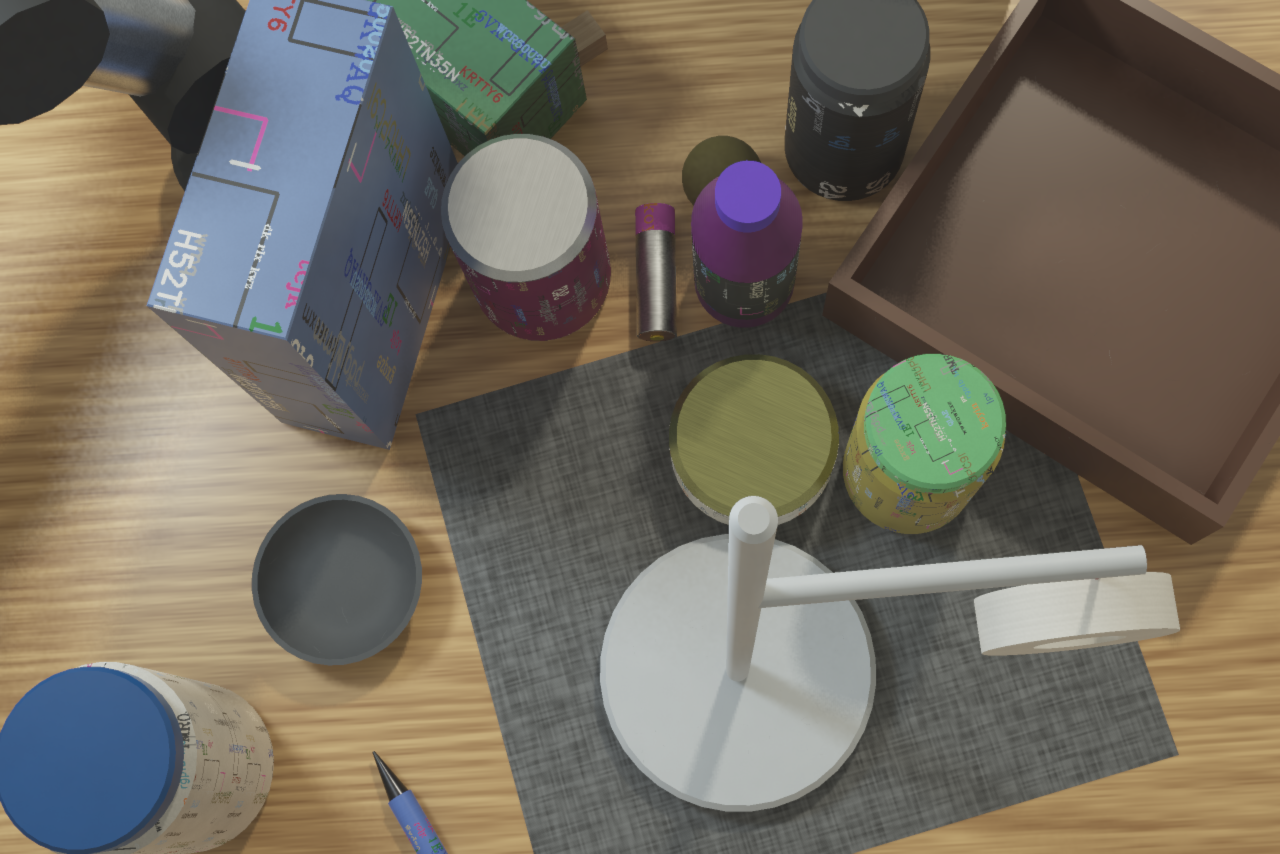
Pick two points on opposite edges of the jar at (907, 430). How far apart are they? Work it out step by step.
Real span ≈ 6.7 cm
Edges: (865, 396), (978, 488)
Apparent span = √((978 − 865)² + (488 − 396)²) = 146 px
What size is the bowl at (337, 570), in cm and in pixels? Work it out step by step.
Real span ≈ 8.6 cm
Edges: (337, 494), (337, 664)
Apparent span = 664 − 494 = 170 px
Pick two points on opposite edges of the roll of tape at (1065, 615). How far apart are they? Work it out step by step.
Real span ≈ 6.6 cm
Edges: (977, 624), (1175, 604)
Apparent span = √((1175 − 977)² + (624 − 604)²) = 199 px
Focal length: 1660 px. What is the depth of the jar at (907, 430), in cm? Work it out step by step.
Distance = focal length × real span / apparent span = 1660 × 6.7 / 146 = 76.2 cm
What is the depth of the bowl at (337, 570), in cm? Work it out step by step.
Distance = focal length × real span / apparent span = 1660 × 8.6 / 170 = 84.0 cm
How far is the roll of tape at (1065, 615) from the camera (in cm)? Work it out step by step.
Distance = focal length × real span / apparent span = 1660 × 6.6 / 199 = 55.1 cm
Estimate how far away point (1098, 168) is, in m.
0.883
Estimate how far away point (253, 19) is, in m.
0.697
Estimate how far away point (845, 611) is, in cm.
82.7
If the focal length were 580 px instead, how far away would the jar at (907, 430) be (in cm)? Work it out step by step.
Distance = focal length × real span / apparent span = 580 × 6.7 / 146 = 26.6 cm
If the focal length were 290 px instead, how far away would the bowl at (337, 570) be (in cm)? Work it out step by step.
Distance = focal length × real span / apparent span = 290 × 8.6 / 170 = 14.7 cm
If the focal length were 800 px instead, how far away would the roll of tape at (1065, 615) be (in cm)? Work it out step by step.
Distance = focal length × real span / apparent span = 800 × 6.6 / 199 = 26.5 cm
